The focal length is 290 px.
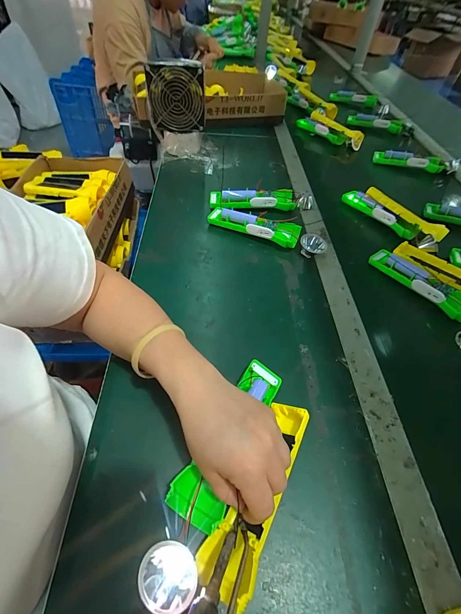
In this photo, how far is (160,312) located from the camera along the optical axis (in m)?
0.317

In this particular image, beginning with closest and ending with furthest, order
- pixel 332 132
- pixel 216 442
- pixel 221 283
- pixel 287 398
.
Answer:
1. pixel 216 442
2. pixel 287 398
3. pixel 221 283
4. pixel 332 132

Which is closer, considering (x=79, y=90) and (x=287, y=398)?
(x=287, y=398)

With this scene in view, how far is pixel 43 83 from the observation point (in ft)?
6.830

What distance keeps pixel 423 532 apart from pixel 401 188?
0.801m

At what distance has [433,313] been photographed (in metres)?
0.459

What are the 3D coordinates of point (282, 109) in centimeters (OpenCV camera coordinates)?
(14.6, -55.1, 80.5)

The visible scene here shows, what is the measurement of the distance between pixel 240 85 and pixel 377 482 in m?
1.033

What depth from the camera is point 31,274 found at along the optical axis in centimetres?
22.2

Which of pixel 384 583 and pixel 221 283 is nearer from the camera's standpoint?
pixel 384 583

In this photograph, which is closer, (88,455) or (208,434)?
(208,434)

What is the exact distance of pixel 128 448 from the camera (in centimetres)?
29.7

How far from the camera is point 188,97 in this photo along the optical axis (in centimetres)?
61.9

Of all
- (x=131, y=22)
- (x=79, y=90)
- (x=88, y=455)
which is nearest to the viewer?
(x=88, y=455)

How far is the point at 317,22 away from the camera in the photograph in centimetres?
170.5

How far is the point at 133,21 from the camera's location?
0.904m

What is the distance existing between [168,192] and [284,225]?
0.261 meters

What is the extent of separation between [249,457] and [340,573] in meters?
0.142

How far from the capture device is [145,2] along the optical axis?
0.923m

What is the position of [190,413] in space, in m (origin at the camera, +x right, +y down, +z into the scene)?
(-0.033, 0.087, 0.238)

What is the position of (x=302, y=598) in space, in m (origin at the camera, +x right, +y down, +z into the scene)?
(0.058, 0.235, 0.233)

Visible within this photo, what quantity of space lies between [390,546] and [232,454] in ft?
0.587

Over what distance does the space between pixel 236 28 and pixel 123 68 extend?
2.354 feet
